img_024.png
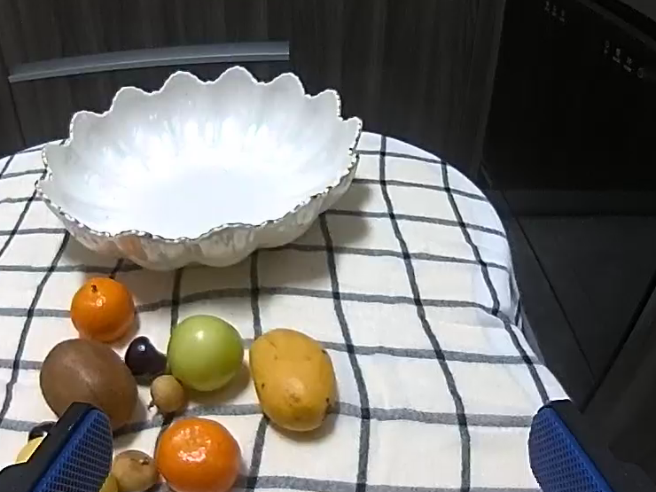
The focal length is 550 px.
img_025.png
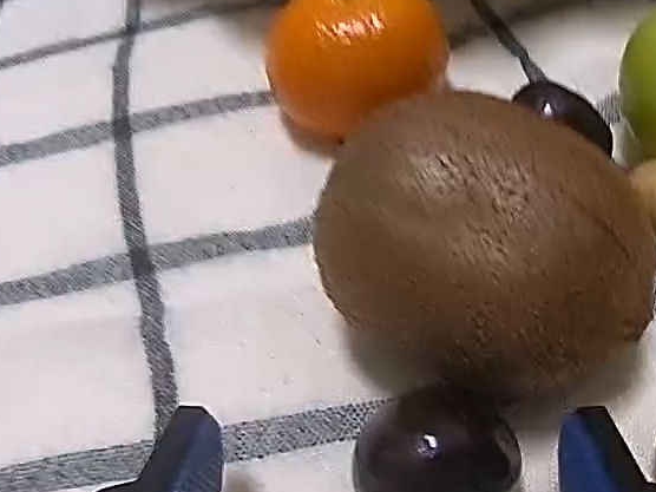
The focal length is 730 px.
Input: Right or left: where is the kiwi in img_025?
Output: Right
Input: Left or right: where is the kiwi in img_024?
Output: Left
